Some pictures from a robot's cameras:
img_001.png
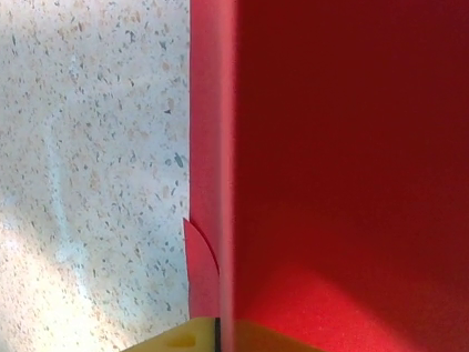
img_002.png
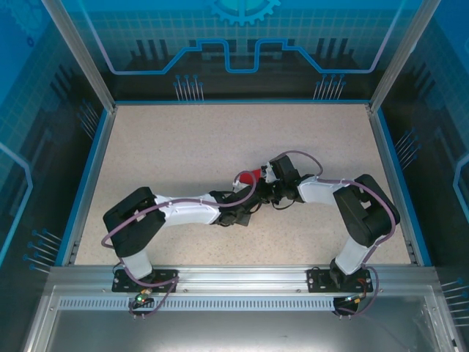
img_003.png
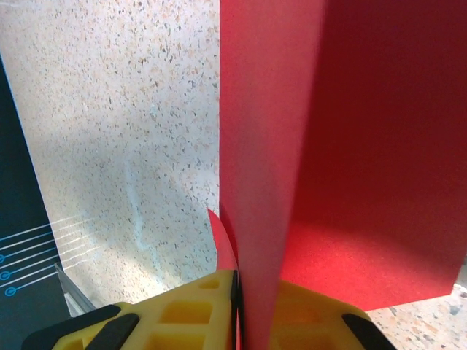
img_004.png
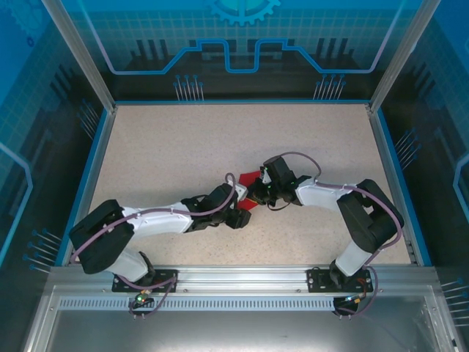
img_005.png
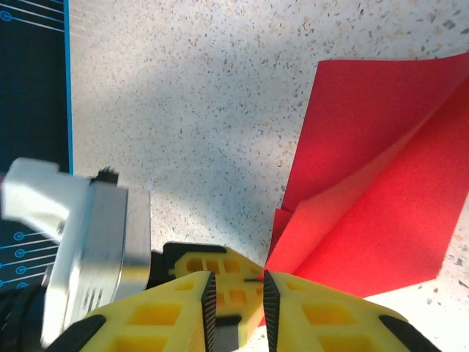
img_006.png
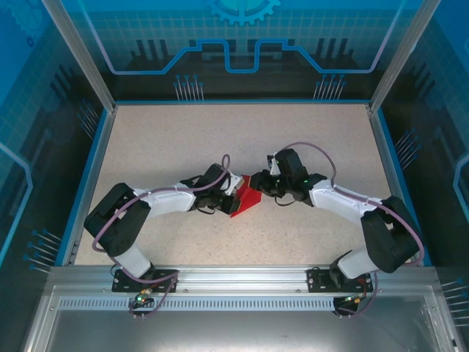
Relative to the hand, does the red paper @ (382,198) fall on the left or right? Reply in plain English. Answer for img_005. Easy: right.
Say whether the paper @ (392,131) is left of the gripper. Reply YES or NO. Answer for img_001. NO
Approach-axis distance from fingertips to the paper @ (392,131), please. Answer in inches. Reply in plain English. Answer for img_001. 0.4 inches.
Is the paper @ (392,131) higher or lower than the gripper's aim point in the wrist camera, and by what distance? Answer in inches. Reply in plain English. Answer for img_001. Offset is 1.7 inches up.
